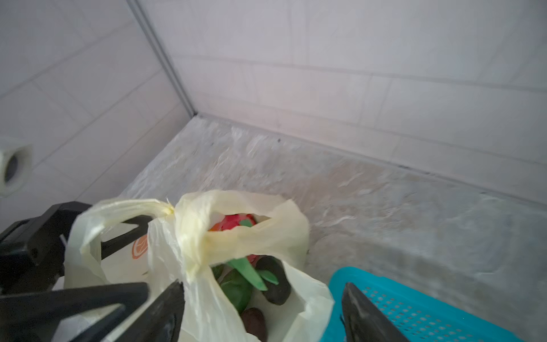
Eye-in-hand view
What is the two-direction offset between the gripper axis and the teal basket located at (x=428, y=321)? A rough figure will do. 9 in right, then 7 in down
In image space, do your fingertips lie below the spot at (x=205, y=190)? yes
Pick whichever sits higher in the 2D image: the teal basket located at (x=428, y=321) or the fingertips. the fingertips
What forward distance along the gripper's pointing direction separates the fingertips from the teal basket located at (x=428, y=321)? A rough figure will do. 4 in
